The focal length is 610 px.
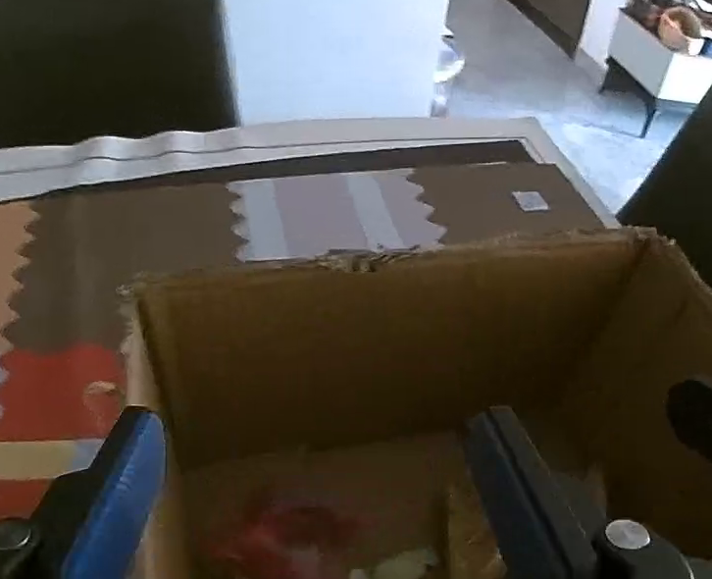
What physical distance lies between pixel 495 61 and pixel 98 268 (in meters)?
2.41

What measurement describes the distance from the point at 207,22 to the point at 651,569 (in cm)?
64.3

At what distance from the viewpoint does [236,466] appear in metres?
0.30

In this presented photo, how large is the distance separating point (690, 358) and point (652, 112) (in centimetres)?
219.9

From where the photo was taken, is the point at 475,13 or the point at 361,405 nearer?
the point at 361,405

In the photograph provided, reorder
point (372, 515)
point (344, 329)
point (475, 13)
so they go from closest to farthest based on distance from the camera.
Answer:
point (344, 329) < point (372, 515) < point (475, 13)

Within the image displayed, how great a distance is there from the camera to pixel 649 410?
27.0cm

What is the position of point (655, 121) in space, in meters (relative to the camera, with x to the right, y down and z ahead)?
(1.215, -0.659, 2.147)

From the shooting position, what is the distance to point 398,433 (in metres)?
0.32

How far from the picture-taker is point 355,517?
0.29 m

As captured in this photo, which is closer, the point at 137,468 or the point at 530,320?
the point at 137,468

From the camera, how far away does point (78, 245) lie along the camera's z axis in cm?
42.2

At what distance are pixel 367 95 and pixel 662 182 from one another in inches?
33.10

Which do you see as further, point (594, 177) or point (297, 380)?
point (594, 177)

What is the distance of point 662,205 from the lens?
729 mm

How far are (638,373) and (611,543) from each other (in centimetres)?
22.5

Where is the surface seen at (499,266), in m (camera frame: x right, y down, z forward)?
(0.058, -0.009, 0.238)

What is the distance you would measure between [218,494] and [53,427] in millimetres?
112

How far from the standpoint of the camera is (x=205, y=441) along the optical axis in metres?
0.28

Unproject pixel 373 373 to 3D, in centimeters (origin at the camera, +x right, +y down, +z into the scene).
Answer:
(0.8, 3.8, 27.1)

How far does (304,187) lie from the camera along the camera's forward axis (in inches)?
19.53

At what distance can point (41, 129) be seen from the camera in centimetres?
58.0

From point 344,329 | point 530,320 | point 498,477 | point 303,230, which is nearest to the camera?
point 498,477
